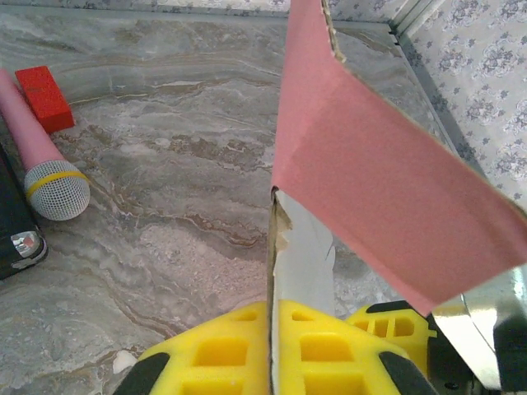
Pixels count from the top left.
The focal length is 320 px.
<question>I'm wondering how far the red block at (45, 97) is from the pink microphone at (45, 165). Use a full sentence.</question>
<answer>The pink microphone and the red block sit about 3.4 inches from each other.</answer>
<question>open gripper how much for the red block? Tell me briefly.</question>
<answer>Measured across, the red block comes to 1.3 inches.</answer>
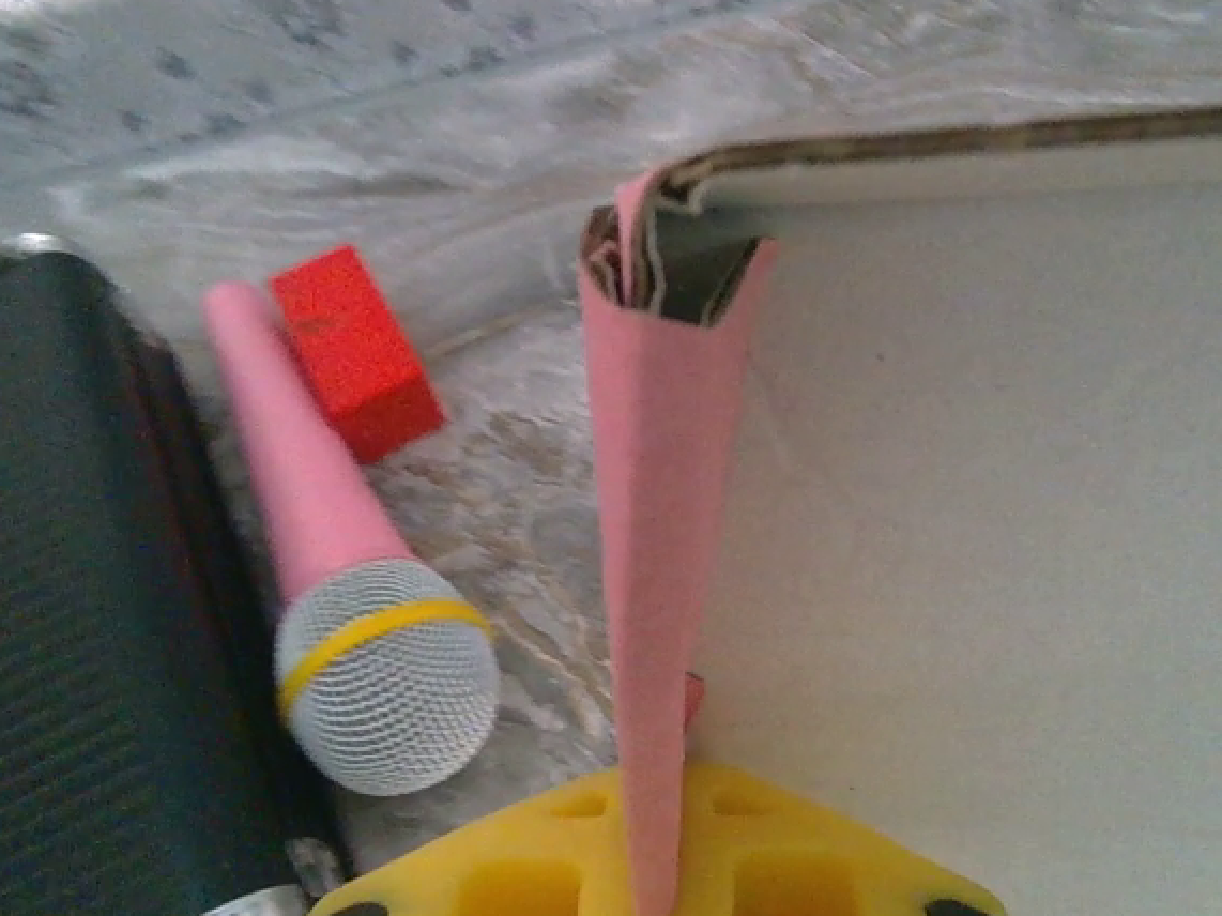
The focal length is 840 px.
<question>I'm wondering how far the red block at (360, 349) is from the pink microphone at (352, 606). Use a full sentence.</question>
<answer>The pink microphone and the red block sit about 3.5 inches from each other.</answer>
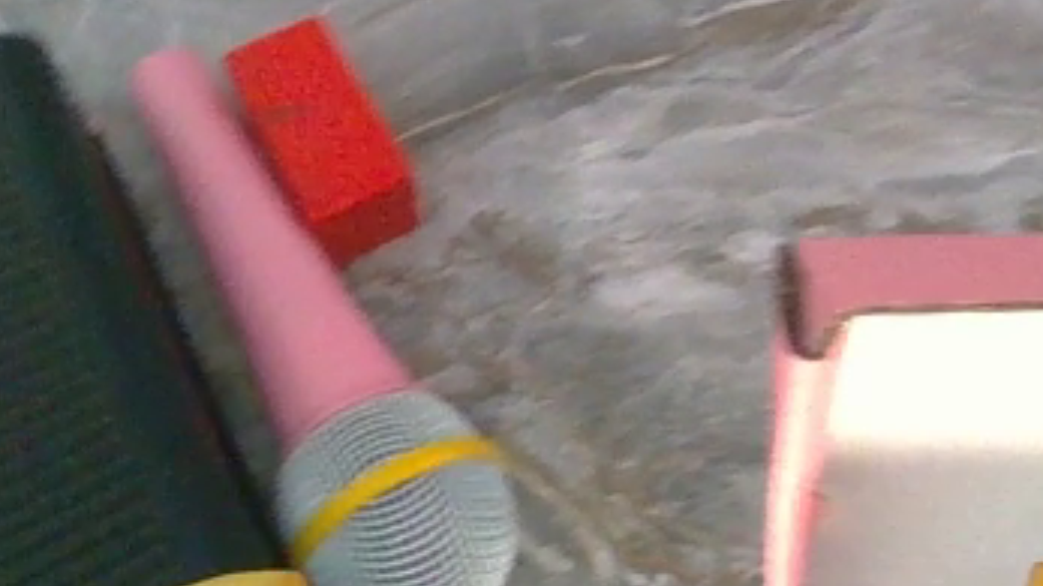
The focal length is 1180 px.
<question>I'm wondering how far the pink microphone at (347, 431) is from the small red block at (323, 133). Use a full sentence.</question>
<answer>The small red block and the pink microphone sit about 3.5 inches from each other.</answer>
